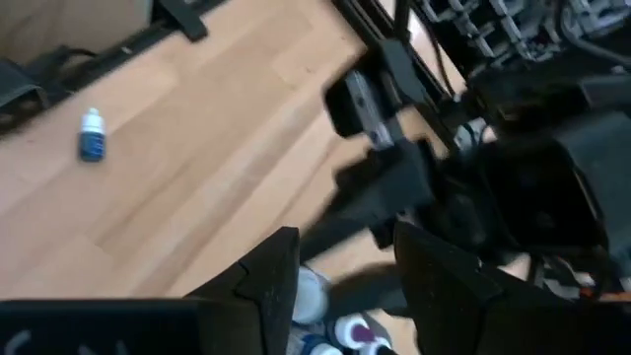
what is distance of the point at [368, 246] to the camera Approximately 17.2 in
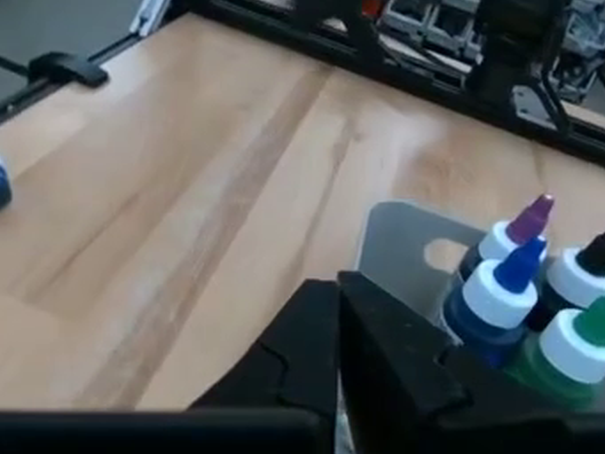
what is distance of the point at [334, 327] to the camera Approximately 3.2 in
